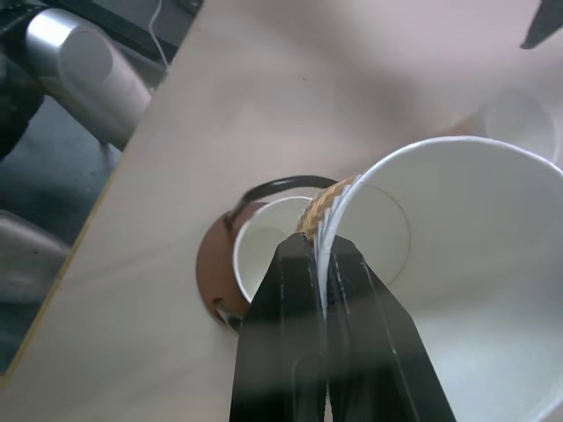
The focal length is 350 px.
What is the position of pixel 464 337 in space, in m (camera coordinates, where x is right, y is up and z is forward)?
(0.060, -0.040, 0.109)

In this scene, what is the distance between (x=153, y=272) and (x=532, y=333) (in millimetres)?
238

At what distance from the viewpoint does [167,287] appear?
26.5 cm

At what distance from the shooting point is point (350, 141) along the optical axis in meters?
0.331

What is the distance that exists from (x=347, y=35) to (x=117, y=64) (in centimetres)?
27.8

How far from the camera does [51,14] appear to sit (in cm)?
36.3

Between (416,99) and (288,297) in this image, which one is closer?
(288,297)

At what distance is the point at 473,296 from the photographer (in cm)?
11.3

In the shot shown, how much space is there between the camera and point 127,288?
0.851ft

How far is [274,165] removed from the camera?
0.305 meters

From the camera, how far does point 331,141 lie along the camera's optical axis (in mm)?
325

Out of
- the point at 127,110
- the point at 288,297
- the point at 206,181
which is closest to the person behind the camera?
the point at 288,297

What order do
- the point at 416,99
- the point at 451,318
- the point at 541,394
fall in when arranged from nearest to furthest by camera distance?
the point at 541,394, the point at 451,318, the point at 416,99

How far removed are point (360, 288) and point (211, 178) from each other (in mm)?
236

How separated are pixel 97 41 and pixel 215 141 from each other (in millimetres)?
228

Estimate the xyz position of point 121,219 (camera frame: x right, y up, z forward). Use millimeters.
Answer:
(-119, -6, 265)

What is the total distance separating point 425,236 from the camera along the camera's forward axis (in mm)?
134

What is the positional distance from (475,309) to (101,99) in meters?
0.444

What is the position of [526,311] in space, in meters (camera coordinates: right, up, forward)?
(0.072, -0.029, 0.099)

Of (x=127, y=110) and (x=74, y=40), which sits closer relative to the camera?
(x=74, y=40)

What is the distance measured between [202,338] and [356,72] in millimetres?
286

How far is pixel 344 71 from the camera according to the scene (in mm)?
342

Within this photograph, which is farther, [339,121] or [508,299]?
[339,121]
